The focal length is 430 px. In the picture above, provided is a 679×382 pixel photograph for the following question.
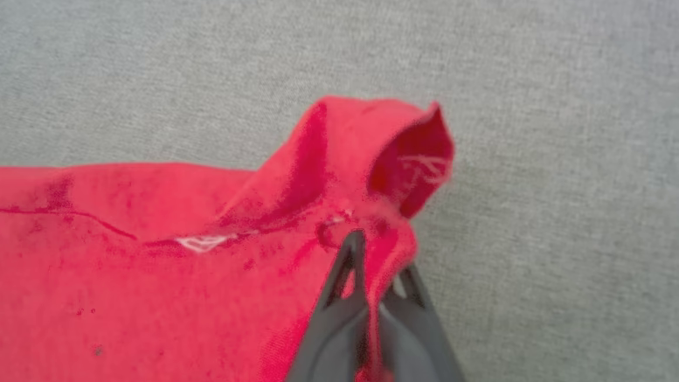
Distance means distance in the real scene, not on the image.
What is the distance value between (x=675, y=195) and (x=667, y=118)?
3.2 cm

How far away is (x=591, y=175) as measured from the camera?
0.15 meters

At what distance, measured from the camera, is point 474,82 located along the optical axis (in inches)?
7.05

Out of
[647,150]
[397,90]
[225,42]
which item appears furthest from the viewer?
[225,42]

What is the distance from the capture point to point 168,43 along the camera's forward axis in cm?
23.2

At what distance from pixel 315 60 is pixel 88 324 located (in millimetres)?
143

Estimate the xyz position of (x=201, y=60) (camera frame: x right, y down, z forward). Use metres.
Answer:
(-0.068, -0.065, 0.221)

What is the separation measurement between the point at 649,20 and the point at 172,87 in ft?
0.72

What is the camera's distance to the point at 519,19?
18.8 centimetres

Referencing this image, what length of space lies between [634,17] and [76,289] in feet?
0.83

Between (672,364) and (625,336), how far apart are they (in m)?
0.02

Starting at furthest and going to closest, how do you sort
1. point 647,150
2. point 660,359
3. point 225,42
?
point 225,42, point 647,150, point 660,359

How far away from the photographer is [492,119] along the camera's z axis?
0.17m

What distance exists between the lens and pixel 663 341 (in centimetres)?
12.7

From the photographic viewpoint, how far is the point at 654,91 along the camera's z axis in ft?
0.53

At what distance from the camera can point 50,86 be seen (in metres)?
0.24

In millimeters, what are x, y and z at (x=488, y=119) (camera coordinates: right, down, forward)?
(60, -29, 171)

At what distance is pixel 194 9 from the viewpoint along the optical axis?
0.24 meters

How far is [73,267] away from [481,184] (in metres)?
0.16

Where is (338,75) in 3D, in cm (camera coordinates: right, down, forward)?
(0.0, -5.2, 19.6)

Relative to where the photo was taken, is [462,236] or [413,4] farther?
[413,4]

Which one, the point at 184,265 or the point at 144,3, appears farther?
the point at 144,3

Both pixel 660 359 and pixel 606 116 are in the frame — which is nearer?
pixel 660 359
